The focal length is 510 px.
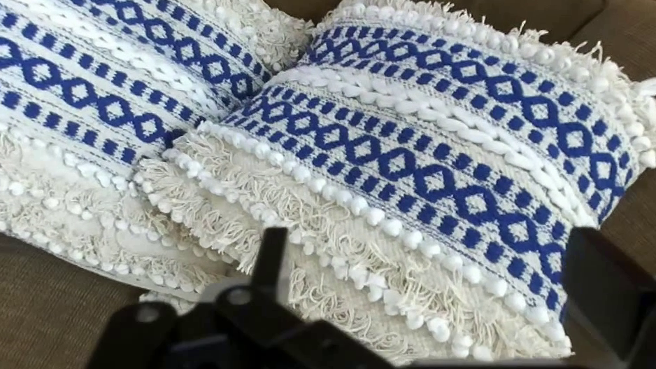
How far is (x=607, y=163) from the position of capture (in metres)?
0.47

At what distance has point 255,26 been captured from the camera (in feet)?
2.35

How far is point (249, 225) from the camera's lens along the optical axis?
1.559 ft

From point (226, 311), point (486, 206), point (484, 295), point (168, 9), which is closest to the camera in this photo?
point (226, 311)

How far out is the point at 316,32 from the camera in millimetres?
757

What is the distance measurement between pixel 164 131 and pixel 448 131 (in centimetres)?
34.8

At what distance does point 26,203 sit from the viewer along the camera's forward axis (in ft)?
1.76

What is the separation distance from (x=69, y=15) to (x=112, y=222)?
249mm

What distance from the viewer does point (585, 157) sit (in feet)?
1.51

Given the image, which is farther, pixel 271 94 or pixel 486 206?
pixel 271 94

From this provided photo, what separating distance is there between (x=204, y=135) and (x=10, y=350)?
0.33 m

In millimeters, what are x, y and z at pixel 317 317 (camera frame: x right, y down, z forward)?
(-8, 98, 378)

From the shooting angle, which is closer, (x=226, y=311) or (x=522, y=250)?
(x=226, y=311)

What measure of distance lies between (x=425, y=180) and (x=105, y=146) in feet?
1.22

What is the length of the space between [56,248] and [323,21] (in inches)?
18.40

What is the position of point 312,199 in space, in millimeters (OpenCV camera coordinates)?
(-13, 13, 437)

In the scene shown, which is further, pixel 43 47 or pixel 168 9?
pixel 168 9

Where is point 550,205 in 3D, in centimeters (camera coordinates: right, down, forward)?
(18.5, 1.7, 42.6)

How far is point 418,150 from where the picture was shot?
0.45 meters

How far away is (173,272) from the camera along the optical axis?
0.60 m

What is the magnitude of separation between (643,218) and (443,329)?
1.217 feet

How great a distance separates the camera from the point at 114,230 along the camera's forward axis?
0.57m

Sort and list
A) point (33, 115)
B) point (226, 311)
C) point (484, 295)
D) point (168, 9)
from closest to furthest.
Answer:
point (226, 311) < point (484, 295) < point (33, 115) < point (168, 9)
